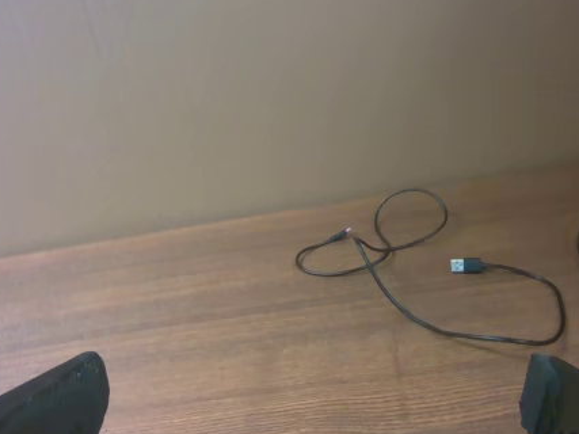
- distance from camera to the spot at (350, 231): 0.545 metres.
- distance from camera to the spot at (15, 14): 0.545 metres.
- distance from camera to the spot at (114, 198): 0.650 metres.
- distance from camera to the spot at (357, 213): 0.584 metres.
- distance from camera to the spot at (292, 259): 0.511 metres.
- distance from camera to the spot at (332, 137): 0.603 metres.
